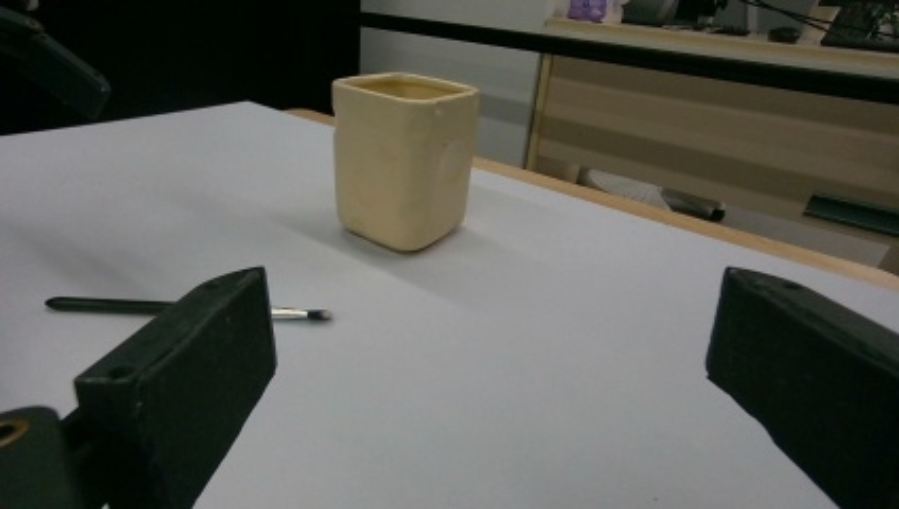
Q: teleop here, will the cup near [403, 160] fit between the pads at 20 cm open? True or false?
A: True.
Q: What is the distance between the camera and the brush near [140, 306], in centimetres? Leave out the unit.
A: 25.5
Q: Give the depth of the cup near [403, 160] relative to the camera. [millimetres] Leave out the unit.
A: 292
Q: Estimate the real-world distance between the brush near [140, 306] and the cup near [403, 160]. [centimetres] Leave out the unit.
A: 17.2
